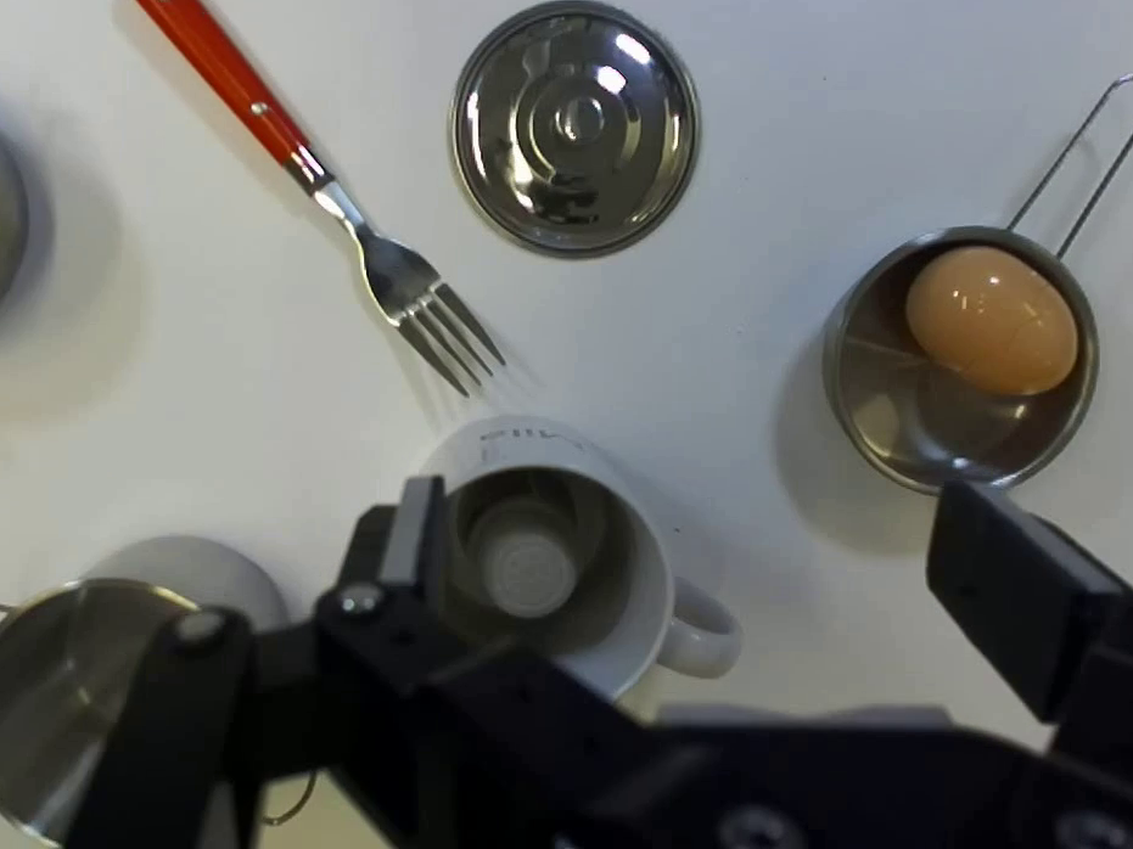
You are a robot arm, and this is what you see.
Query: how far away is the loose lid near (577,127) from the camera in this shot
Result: Approx. 32.9 cm
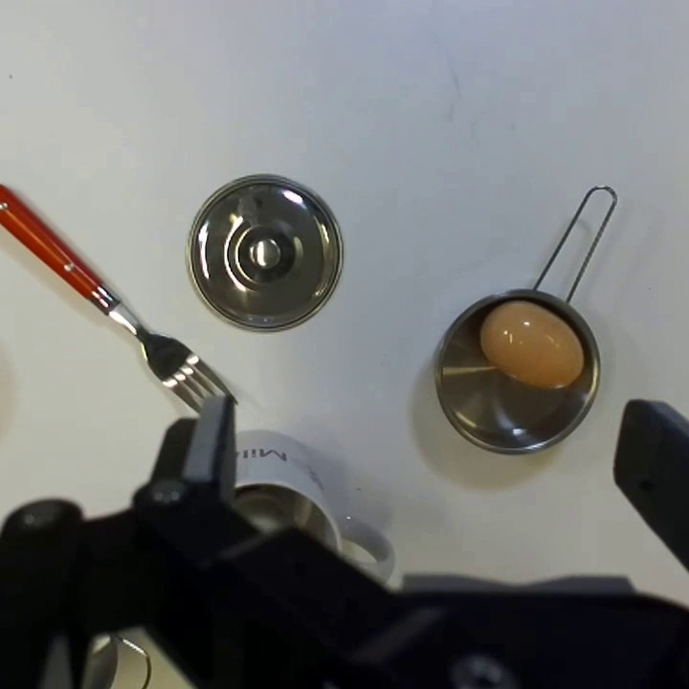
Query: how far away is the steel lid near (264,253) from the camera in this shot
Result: Approx. 41.7 cm
